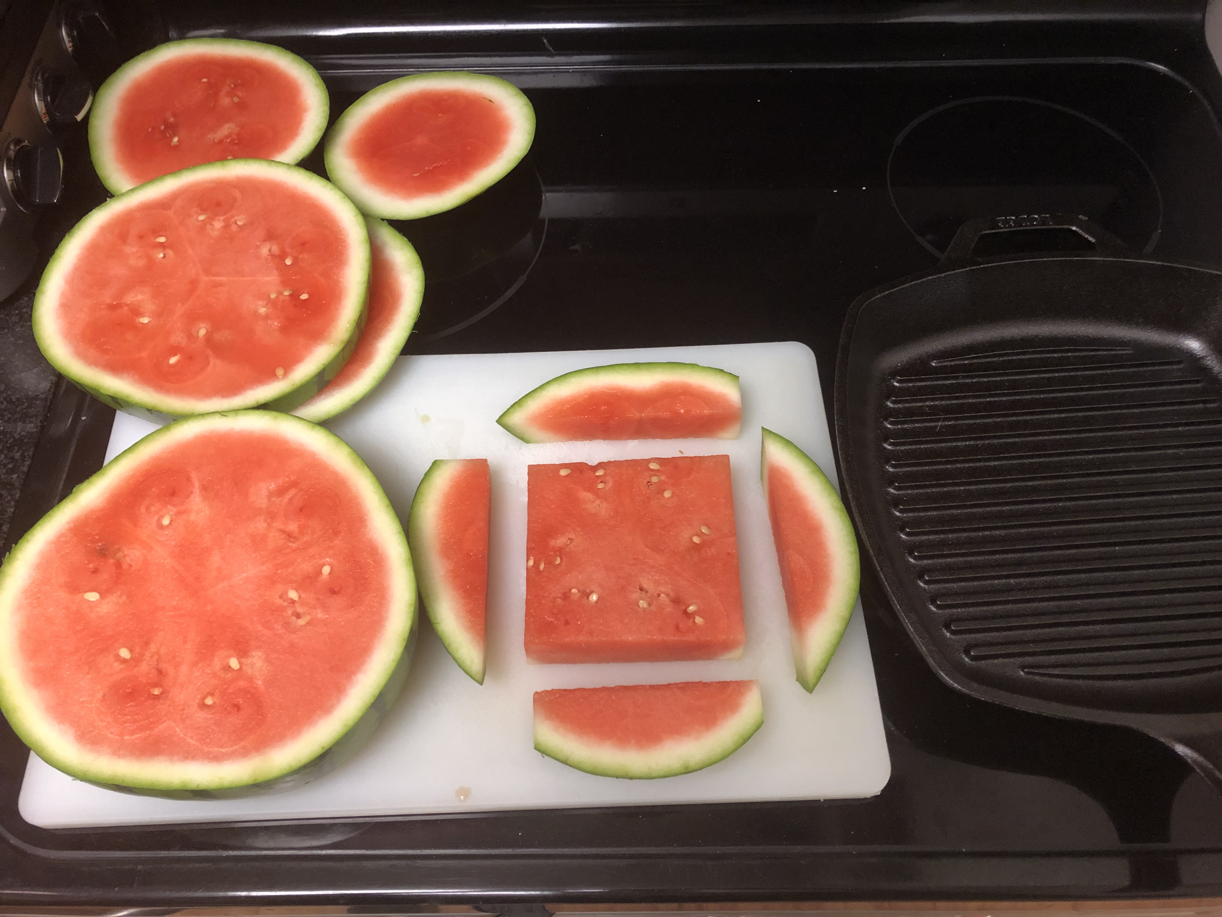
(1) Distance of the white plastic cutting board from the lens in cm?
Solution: 54.0 cm.
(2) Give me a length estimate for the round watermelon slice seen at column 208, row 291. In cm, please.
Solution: 19.8 cm.
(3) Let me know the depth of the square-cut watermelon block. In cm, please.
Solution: 55.1 cm.
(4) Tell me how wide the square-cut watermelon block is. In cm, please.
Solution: 11.4 cm.
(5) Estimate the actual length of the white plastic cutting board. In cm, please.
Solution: 46.6 cm.
